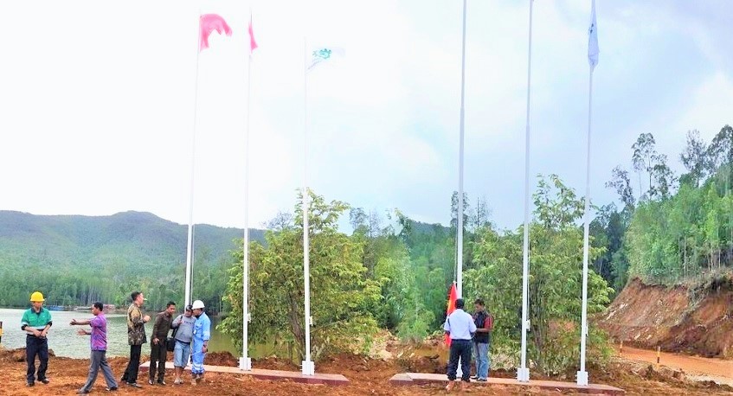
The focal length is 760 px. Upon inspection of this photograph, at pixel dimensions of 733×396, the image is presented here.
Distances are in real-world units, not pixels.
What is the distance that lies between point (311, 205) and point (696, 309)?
106ft

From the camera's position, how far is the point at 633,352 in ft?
134

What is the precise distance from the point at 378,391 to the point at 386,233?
42.9 metres

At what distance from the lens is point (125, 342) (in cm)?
3519

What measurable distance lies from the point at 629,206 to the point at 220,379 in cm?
6000

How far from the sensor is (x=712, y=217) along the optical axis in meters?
47.5

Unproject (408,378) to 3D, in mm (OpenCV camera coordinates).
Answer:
(820, 3560, 15086)

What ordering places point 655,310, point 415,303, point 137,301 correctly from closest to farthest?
point 137,301 < point 415,303 < point 655,310

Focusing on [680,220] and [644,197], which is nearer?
[680,220]

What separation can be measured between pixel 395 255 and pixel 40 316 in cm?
3414

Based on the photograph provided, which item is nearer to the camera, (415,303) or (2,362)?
(2,362)

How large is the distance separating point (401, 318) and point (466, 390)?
89.4 ft

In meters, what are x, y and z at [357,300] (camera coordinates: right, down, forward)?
(-0.21, 2.51, 18.73)

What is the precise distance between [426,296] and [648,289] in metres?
18.2

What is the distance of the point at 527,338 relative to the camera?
18266 millimetres

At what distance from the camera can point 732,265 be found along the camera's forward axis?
4716 centimetres

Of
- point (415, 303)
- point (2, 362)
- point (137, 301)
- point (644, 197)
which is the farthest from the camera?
point (644, 197)

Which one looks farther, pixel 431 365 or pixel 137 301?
pixel 431 365

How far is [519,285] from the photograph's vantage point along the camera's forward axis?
59.6 ft

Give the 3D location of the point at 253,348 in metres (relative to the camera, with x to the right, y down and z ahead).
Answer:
(-2.95, 3.91, 19.89)

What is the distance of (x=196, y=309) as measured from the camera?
13.2m

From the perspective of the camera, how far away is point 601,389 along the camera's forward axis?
15.5 m

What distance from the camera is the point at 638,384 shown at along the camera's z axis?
1792cm
